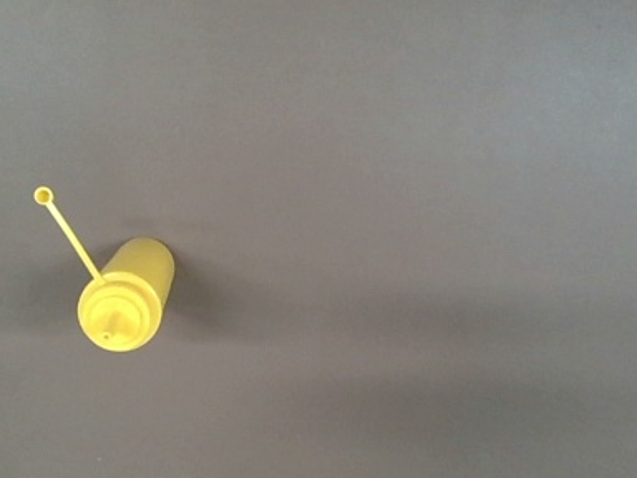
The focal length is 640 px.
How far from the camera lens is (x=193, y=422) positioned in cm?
51.8

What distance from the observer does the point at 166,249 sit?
48.5 centimetres

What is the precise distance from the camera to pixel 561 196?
53.9cm

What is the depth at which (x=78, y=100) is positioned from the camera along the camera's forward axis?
47.0cm

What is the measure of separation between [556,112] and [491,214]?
9.4cm

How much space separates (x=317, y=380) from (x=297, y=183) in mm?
163

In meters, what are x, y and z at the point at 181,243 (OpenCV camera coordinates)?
(-0.107, 0.003, 0.496)

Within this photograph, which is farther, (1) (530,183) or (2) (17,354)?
(1) (530,183)

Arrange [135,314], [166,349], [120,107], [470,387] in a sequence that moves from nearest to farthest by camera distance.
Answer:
[135,314], [120,107], [166,349], [470,387]

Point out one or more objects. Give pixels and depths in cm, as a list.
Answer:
- mustard (125, 297): 34.8 cm

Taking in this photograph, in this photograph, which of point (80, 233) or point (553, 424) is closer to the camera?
point (80, 233)

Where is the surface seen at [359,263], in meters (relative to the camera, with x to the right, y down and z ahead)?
(0.032, 0.020, 0.519)

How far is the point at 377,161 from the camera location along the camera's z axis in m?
0.511

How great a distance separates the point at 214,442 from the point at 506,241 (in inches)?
11.49

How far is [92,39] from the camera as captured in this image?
0.466 m

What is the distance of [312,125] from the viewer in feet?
1.639

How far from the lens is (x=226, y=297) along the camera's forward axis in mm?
507

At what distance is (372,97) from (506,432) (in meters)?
0.308
